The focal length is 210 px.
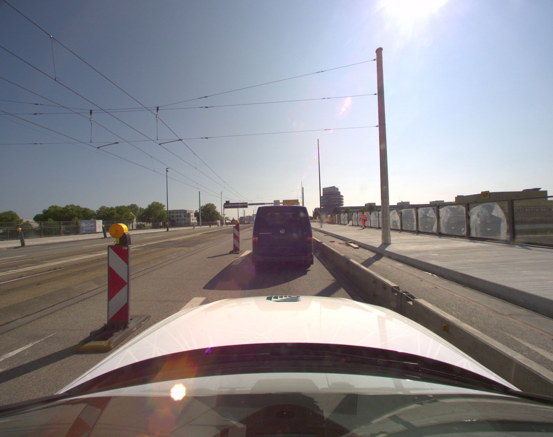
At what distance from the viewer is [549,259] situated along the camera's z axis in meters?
5.64

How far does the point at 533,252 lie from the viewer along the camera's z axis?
21.6ft

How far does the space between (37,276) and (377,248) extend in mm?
11395

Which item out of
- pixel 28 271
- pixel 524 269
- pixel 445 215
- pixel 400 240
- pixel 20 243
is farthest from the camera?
pixel 20 243

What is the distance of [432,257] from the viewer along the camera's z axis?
6.78 m

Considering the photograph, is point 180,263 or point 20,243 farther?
point 20,243

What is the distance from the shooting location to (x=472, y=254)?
22.1ft

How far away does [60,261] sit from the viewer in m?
7.32

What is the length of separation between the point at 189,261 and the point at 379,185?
924 centimetres

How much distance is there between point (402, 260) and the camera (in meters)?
7.44

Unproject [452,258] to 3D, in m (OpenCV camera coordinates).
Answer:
(5.34, 1.27, 6.44)

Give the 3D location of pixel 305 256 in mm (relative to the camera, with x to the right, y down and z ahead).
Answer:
(701, 1096, 5835)

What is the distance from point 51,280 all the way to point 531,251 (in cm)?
1356

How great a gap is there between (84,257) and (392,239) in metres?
14.2

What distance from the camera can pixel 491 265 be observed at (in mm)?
5367

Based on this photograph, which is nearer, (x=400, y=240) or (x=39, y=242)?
(x=400, y=240)

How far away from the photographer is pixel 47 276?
5.13 meters

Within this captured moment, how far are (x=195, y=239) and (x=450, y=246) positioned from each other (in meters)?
13.9

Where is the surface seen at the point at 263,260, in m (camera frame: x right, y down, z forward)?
(-0.47, 1.17, 5.75)

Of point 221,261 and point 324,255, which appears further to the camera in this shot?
point 324,255

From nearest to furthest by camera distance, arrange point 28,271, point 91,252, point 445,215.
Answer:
1. point 28,271
2. point 91,252
3. point 445,215

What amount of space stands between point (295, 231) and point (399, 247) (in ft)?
18.8

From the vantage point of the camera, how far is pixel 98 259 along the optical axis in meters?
7.41
